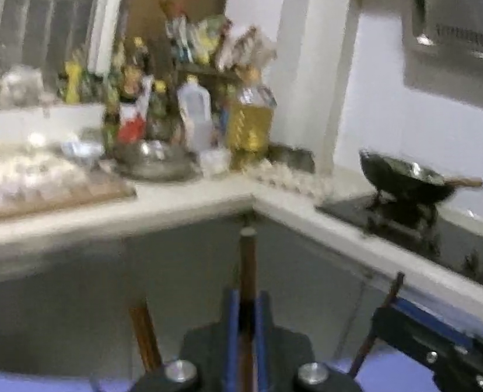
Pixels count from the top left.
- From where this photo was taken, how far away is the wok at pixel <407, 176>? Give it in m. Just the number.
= 0.818
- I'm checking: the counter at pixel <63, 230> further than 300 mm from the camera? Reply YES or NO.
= YES
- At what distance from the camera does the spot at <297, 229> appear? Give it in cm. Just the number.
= 89.8
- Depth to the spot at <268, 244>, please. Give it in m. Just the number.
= 0.981
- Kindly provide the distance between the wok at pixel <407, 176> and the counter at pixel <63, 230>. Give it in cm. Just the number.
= 77.4
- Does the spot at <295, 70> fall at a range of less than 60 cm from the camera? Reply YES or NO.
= NO
